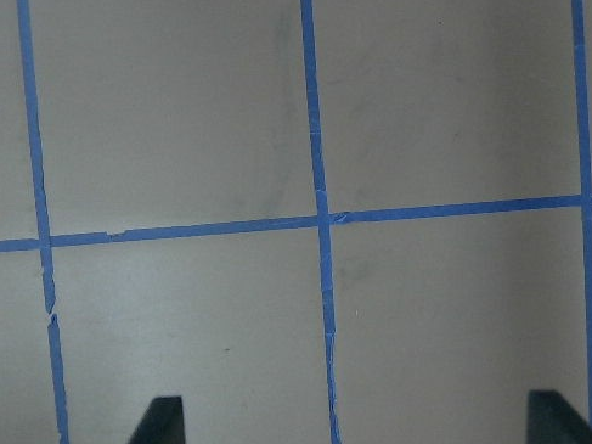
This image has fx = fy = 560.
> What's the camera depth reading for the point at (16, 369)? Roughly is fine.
51 centimeters, roughly.
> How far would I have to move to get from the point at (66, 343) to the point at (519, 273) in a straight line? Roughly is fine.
Close to 41 centimeters.
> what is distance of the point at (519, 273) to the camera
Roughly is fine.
Depth: 50 centimeters.
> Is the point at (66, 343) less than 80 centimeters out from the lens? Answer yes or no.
Yes
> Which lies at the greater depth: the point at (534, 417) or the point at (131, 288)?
The point at (131, 288) is further.
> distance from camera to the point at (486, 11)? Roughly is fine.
The point at (486, 11) sits about 48 centimeters away.
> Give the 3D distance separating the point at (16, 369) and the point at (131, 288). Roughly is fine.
I'd say 12 centimeters.
